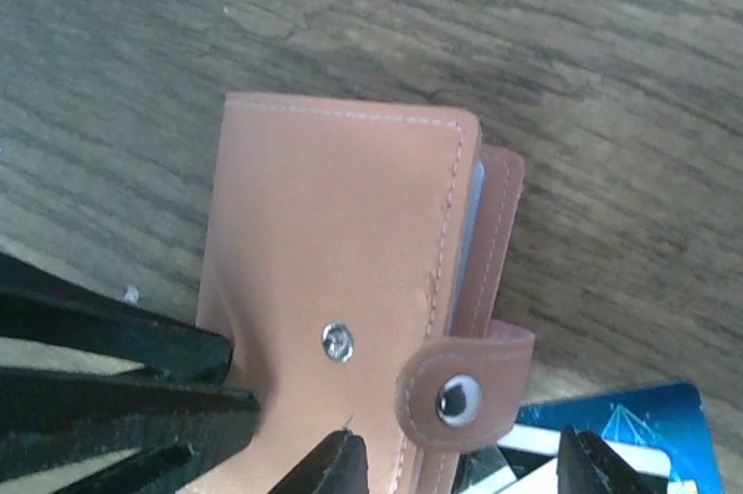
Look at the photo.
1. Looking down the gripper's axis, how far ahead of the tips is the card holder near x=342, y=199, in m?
Approximately 0.046 m.
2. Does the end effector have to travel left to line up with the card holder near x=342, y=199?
yes
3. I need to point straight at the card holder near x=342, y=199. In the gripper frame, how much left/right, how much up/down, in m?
0.026 m to the left, then 0.031 m up.
